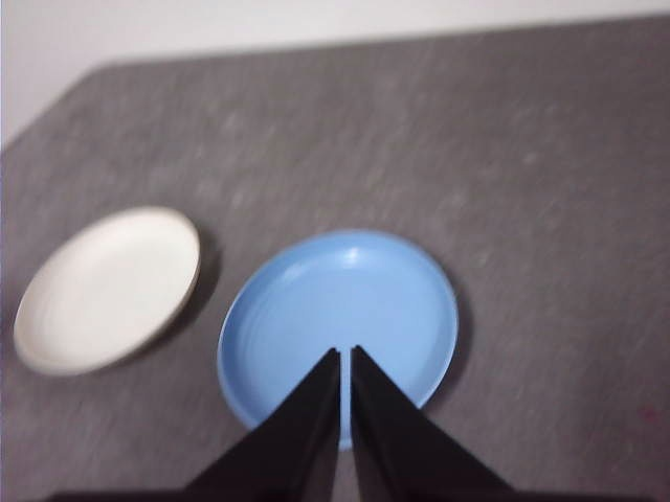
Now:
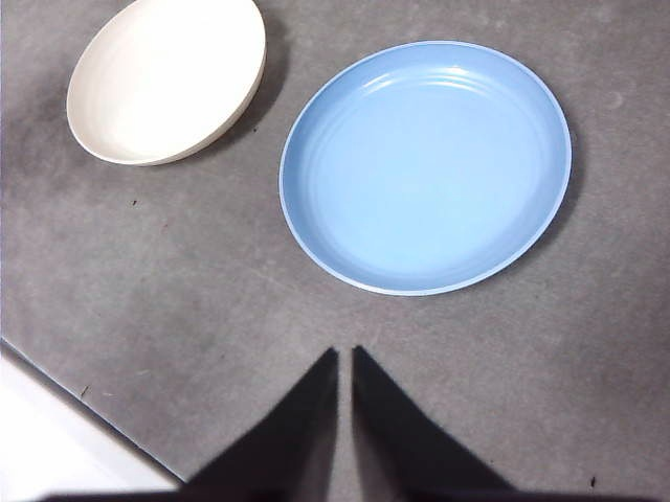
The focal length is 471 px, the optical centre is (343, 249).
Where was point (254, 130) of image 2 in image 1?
[192, 324]
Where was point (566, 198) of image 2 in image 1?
[461, 338]
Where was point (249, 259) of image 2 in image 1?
[194, 445]
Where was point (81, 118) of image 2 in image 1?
[32, 336]
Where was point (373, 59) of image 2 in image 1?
[290, 252]
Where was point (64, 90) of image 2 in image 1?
[13, 315]
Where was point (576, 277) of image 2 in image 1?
[486, 405]
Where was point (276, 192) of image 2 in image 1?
[217, 376]
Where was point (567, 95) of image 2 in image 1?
[445, 260]
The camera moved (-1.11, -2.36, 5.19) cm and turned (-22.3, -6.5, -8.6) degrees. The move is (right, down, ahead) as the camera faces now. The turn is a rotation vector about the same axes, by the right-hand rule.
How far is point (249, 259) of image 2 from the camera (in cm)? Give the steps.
Match in image 1: (194, 445)
Lens distortion: small
Without the rotation = (194, 445) rotated by (22.3, 6.5, 8.6) degrees = (248, 231)
Parallax in y = 231 − 259 = -28 px
Pixels from centre = 231 − 249 = -18 px
Depth = (focal length × move down − pixels from centre × move ahead) ÷ parallax = (471 × (-2.36) − (-18) × 5.19) ÷ (-28) = (-1111.56 − (-93.42)) ÷ (-28) = -1018.14 ÷ (-28) = 36.4 cm
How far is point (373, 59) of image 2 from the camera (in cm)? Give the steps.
Match in image 1: (290, 252)
Lens distortion: small
Without the rotation = (290, 252) rotated by (22.3, 6.5, 8.6) degrees = (357, 56)
Parallax in x = 357 − 373 = -16 px
Pixels from centre = 357 − 343 = 14 px
Depth = (focal length × move right − pixels from centre × move ahead) ÷ parallax = (471 × (-1.11) − 14 × 5.19) ÷ (-16) = (-522.81 − 72.66) ÷ (-16) = -595.47 ÷ (-16) = 37.2 cm
